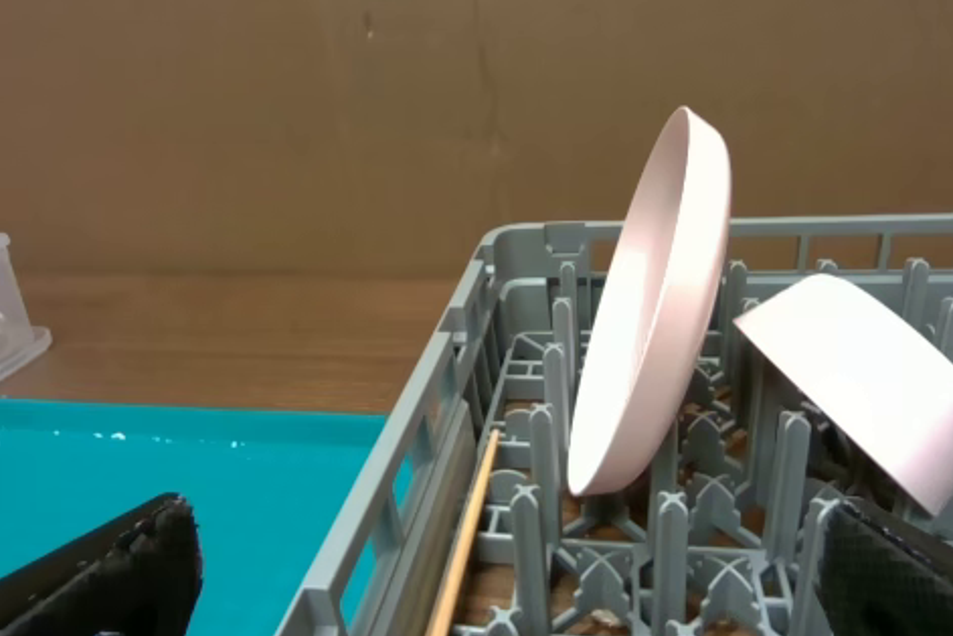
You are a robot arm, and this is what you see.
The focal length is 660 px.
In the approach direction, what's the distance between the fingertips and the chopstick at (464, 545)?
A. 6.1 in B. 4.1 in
A. 6.1 in
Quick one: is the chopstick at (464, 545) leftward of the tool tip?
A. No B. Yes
B. Yes
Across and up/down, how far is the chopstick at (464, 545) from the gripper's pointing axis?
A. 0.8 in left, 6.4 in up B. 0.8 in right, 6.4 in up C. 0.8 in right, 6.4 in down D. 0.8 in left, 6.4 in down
D. 0.8 in left, 6.4 in down
